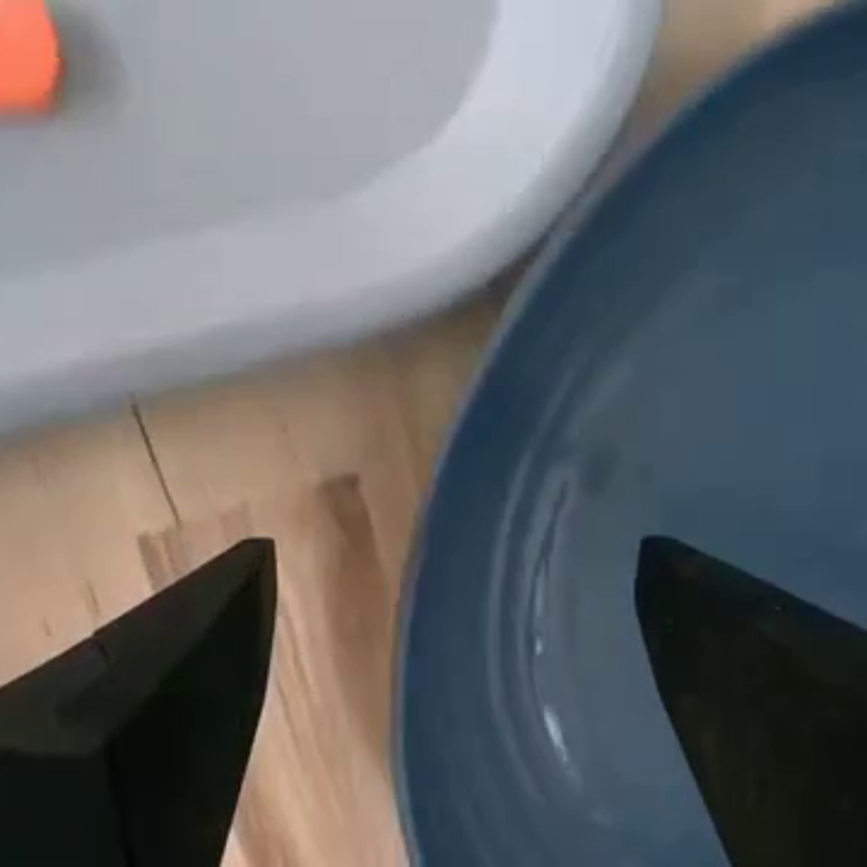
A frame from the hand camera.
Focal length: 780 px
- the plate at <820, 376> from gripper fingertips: 12 centimetres
